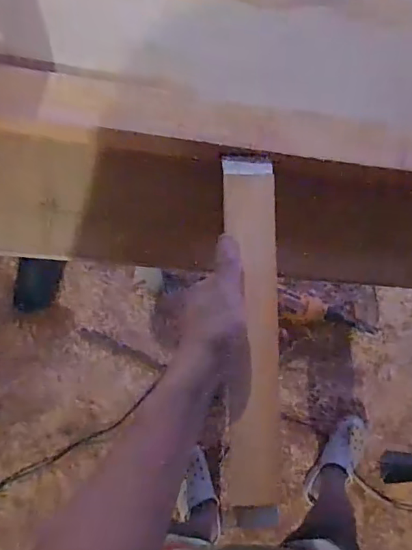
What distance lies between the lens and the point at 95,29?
545 mm

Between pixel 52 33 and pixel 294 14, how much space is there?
0.832ft

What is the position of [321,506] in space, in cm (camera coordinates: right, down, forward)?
(30.9, 61.7, 112.7)

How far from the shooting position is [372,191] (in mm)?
524

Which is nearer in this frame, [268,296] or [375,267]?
[268,296]

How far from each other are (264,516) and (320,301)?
965mm

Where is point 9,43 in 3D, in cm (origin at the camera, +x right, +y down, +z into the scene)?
(-17.9, -20.8, 52.5)

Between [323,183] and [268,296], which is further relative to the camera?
[323,183]

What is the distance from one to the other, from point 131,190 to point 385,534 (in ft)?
3.952

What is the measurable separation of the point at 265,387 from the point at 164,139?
0.273m

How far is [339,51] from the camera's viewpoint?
56.9cm

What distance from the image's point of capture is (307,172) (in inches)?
20.69

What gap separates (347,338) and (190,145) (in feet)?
3.206

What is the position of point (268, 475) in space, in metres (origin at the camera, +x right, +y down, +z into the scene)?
(0.063, 0.200, 0.429)

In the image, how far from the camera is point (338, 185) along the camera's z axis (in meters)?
0.526

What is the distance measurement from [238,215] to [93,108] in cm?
17.3

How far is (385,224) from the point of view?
52.8 cm

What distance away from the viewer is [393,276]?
532 mm

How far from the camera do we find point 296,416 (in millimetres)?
1282

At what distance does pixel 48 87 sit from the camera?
0.510 meters
